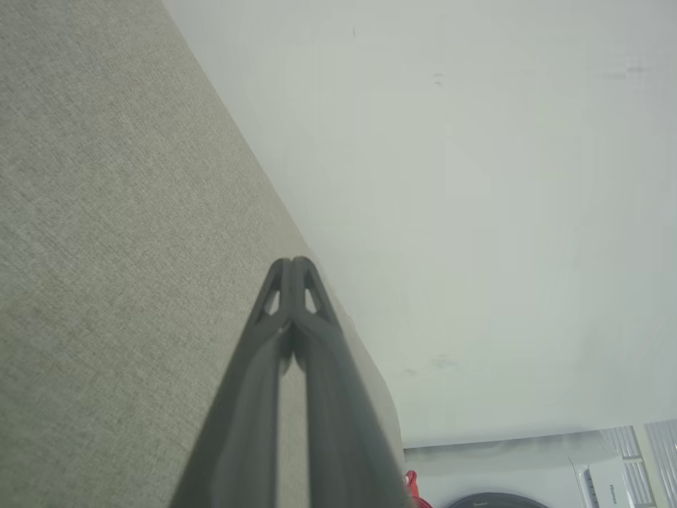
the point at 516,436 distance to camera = 1.23 meters
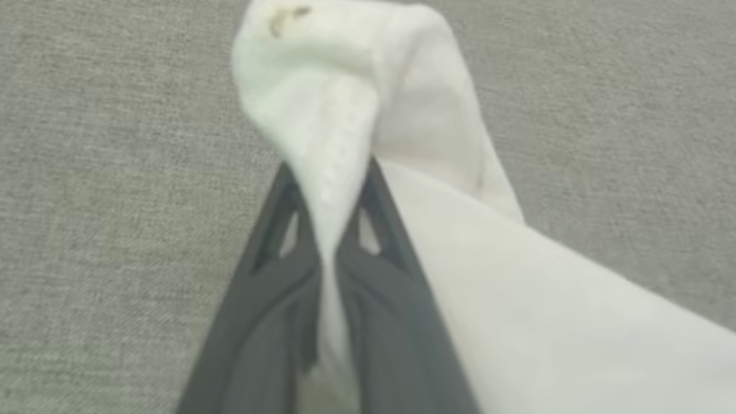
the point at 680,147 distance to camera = 0.24 meters
